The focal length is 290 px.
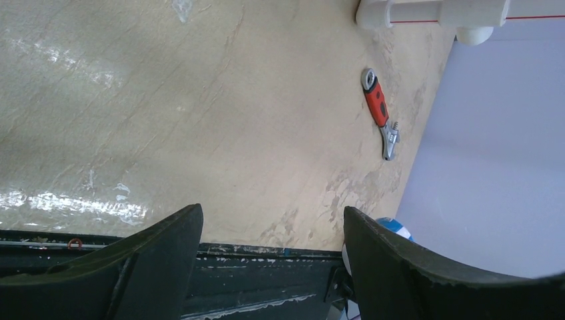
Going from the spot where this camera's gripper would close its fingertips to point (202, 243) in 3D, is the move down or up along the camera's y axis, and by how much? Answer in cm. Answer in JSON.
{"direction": "down", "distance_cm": 5.7}

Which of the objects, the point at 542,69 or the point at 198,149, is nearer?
the point at 198,149

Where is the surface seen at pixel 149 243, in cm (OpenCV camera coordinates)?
(-4.3, 2.6, 9.0)

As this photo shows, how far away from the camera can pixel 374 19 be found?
1.247 feet

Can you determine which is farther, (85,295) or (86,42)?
(86,42)

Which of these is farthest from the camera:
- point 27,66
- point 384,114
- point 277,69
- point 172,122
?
point 384,114

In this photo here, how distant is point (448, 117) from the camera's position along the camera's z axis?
2.869ft

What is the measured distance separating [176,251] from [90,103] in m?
0.13

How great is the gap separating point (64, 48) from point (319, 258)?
0.45m

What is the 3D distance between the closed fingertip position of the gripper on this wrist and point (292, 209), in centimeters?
25.6

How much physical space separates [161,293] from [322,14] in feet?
1.14

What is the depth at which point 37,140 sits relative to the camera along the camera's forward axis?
0.17 metres

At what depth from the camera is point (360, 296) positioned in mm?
113

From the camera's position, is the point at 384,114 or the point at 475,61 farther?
the point at 475,61

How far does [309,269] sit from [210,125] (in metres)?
0.32

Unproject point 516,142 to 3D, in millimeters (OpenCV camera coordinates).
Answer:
(613, -50, 757)

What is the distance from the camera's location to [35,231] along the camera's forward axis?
0.587 ft

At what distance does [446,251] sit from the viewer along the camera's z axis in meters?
0.77

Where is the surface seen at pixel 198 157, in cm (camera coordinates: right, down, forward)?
(-7.9, -0.4, 26.0)

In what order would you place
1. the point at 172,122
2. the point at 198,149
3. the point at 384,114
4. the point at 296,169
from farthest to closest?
the point at 384,114 → the point at 296,169 → the point at 198,149 → the point at 172,122

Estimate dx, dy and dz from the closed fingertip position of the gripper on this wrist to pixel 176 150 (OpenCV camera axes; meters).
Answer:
(-0.084, -0.034, 0.093)

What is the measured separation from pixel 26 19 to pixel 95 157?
0.278 feet

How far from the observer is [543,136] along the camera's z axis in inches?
28.70

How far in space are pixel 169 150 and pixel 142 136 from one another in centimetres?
2.6

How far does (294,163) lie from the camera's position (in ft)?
1.24

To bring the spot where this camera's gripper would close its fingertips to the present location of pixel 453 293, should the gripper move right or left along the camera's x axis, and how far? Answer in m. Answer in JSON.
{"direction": "right", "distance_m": 0.038}

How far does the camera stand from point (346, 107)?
0.45 m
